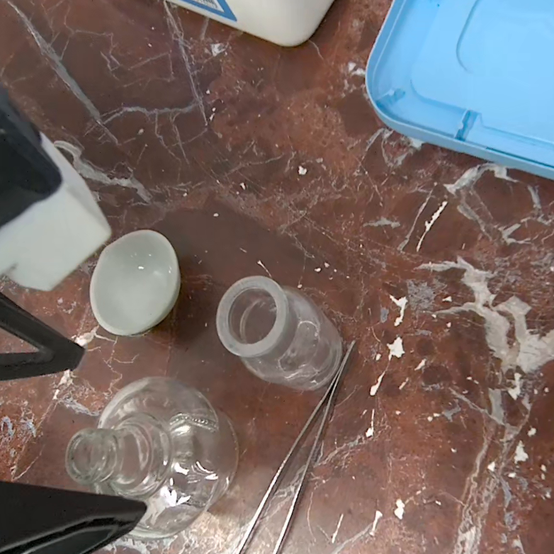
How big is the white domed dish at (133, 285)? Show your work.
Actual size ≈ 6.3 cm
Edge pixels: (134, 231), (134, 334)
Apparent size = 334 - 231 = 103 px
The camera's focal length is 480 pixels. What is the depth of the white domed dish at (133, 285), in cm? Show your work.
Distance from the camera = focal length · actual size / apparent size = 480 · 6.3 / 103 = 29.4 cm
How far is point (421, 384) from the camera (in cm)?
26.3
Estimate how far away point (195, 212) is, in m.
0.33
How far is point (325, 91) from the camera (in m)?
0.32
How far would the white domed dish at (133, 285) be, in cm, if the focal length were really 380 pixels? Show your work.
Distance from the camera = focal length · actual size / apparent size = 380 · 6.3 / 103 = 23.2 cm
